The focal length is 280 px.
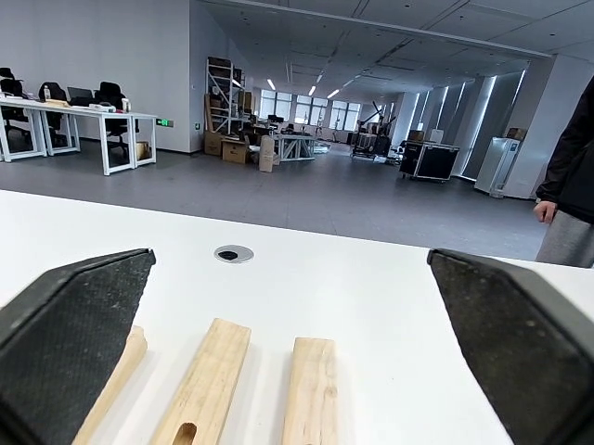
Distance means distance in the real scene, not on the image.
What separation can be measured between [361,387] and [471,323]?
7.47 inches

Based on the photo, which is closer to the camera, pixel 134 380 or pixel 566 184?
pixel 134 380

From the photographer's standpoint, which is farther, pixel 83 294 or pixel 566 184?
pixel 566 184

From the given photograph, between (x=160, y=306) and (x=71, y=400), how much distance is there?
251 millimetres

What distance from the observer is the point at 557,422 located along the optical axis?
48 millimetres

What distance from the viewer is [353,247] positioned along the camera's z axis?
504 mm

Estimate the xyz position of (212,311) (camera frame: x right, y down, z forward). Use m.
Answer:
(-0.085, 0.075, 0.296)

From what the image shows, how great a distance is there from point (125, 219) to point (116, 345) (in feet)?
1.55

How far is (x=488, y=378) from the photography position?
66 millimetres

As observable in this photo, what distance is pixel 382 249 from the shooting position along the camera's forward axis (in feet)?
1.67

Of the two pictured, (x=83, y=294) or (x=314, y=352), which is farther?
(x=314, y=352)

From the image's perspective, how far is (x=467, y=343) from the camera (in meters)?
0.07

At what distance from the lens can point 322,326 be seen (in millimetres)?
297

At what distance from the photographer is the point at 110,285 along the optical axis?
3.01 inches

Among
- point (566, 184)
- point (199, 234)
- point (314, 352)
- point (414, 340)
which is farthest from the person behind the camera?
point (566, 184)

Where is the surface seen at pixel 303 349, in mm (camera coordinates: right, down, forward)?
(8, 90, 233)

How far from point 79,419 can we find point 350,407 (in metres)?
0.20

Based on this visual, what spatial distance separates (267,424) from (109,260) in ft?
0.56

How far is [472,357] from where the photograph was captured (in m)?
0.07

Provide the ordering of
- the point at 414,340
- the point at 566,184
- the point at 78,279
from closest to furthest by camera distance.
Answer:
the point at 78,279, the point at 414,340, the point at 566,184

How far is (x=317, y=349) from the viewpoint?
0.23m

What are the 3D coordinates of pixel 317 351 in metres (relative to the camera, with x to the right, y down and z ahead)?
(0.020, 0.092, 0.234)

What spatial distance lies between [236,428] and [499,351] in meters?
0.18
